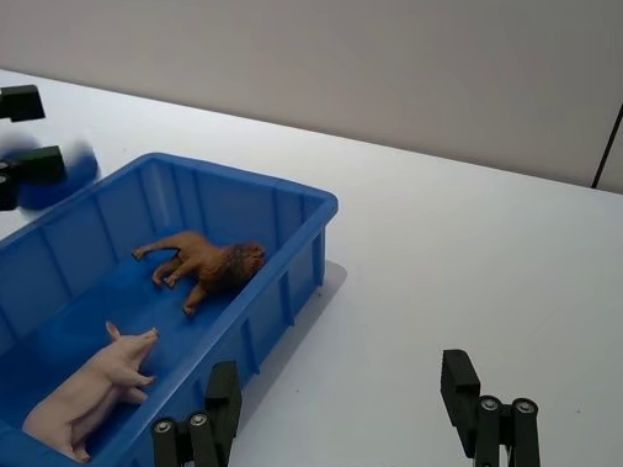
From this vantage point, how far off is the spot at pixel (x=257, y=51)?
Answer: 592 mm
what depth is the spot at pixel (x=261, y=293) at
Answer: 277 mm
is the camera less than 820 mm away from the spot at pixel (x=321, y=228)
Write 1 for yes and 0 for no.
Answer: 1
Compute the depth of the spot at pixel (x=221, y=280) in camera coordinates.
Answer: 356 mm
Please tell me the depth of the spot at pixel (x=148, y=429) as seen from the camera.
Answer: 207 mm
